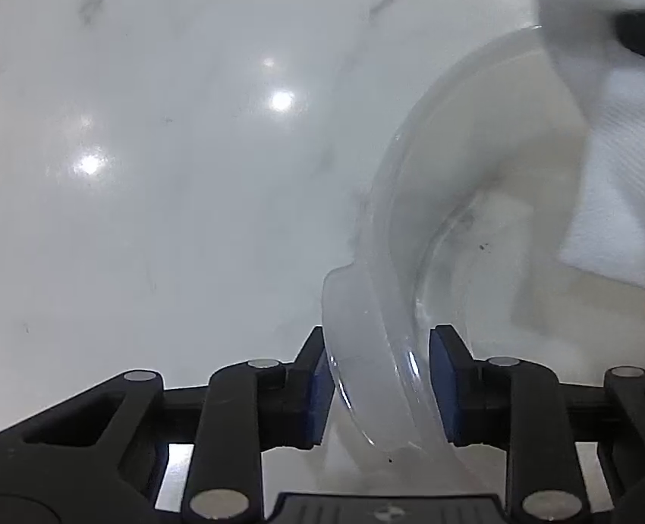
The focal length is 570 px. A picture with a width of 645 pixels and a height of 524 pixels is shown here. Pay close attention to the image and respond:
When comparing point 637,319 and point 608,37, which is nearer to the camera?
point 608,37

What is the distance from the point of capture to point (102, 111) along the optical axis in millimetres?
241

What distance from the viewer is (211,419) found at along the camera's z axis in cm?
9.1

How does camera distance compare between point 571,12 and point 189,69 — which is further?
point 189,69

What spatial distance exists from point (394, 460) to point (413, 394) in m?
0.069

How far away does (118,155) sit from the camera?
0.233 metres

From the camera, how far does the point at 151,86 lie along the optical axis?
0.243 m

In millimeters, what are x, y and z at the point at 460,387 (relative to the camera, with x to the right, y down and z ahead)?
(27, 26, 110)

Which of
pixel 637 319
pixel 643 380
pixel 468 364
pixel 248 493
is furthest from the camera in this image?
pixel 637 319

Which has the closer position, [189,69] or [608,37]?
[608,37]

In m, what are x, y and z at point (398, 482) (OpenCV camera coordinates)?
(0.025, 0.077, 0.186)

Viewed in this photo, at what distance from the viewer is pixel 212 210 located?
0.222 meters

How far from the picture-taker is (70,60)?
0.253 m

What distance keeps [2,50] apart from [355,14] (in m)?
0.193

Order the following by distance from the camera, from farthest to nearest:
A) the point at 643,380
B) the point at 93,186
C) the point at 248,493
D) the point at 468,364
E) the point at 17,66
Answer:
the point at 17,66 → the point at 93,186 → the point at 468,364 → the point at 643,380 → the point at 248,493

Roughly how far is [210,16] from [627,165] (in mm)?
206

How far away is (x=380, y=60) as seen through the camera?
241 millimetres

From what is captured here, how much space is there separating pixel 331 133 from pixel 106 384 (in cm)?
15.6

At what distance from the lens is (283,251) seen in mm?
215

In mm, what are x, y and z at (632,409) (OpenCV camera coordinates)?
(50, 26, 81)

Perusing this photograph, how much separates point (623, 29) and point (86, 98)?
0.742ft

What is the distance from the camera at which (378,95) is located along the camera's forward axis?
0.235 m

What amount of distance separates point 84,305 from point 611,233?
7.48 inches
